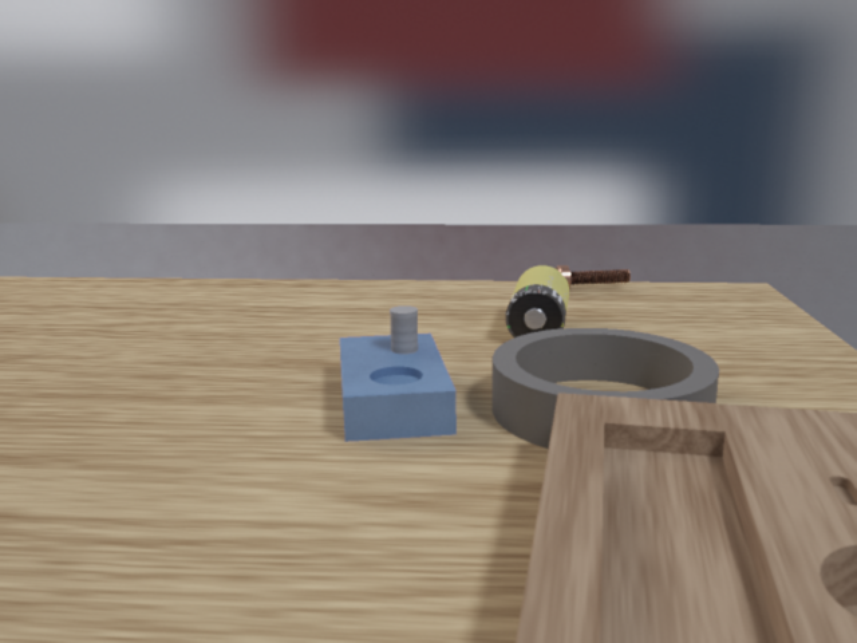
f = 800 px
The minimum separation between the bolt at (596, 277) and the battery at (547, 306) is 2.2 inches.
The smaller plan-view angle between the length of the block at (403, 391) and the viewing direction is 7°.
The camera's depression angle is 16°.
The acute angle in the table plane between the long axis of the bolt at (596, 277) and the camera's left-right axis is 7°.
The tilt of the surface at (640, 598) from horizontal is 0°.
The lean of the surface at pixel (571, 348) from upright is 0°.
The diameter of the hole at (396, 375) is 0.9 inches.
